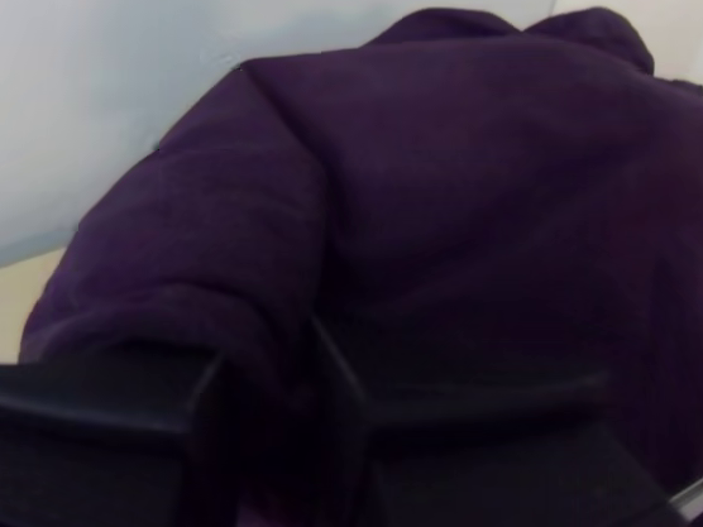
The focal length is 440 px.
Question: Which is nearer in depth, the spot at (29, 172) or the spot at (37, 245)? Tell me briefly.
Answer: The spot at (29, 172), it seems.

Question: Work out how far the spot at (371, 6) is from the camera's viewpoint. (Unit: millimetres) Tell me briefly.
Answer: Maybe 345 mm.

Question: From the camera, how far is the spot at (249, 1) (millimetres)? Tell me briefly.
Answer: It's 287 mm away.

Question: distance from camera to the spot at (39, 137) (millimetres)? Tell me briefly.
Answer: Its depth is about 283 mm.

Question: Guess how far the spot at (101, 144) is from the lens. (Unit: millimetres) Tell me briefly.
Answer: About 325 mm.

